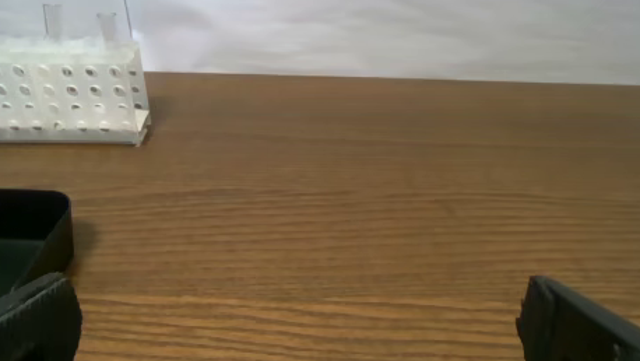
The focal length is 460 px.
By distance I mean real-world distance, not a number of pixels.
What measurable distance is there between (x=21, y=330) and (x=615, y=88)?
0.749m

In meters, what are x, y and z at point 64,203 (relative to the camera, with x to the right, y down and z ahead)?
(-0.180, 0.016, 0.314)

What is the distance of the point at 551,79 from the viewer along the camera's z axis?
649 millimetres

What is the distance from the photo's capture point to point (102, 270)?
0.320 meters

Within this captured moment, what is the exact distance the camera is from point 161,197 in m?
0.391

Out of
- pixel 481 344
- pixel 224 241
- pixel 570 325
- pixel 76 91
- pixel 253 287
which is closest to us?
pixel 570 325

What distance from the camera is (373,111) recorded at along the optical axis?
21.60 inches

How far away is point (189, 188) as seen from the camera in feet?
1.329

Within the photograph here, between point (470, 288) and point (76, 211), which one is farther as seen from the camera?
point (76, 211)

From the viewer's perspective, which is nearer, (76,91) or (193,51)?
(76,91)

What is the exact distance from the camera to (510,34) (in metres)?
0.607

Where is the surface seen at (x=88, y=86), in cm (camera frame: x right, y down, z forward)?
(-21.8, -8.9, 41.7)

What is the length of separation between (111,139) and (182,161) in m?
0.082

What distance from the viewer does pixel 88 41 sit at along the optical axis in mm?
433

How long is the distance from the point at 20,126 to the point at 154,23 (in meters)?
0.218

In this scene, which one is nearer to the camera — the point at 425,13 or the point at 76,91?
the point at 76,91

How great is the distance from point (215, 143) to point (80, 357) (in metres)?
0.251

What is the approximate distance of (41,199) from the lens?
31.6 centimetres

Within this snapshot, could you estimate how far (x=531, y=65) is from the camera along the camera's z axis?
2.083ft

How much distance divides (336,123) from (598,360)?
45.4 centimetres

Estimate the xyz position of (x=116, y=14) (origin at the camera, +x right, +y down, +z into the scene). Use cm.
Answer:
(-26.0, -21.1, 56.1)

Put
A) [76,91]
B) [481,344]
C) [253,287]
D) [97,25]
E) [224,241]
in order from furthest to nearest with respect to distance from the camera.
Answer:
[97,25], [76,91], [224,241], [253,287], [481,344]

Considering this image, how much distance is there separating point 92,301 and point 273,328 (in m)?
0.122
